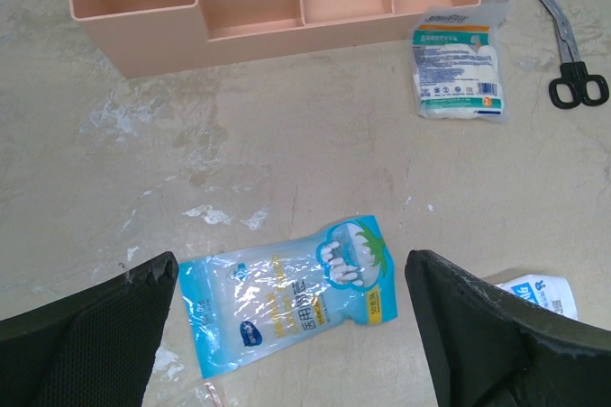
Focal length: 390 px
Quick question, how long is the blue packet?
approx. 173 millimeters
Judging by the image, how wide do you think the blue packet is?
approx. 81 millimeters
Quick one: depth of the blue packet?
approx. 313 millimeters
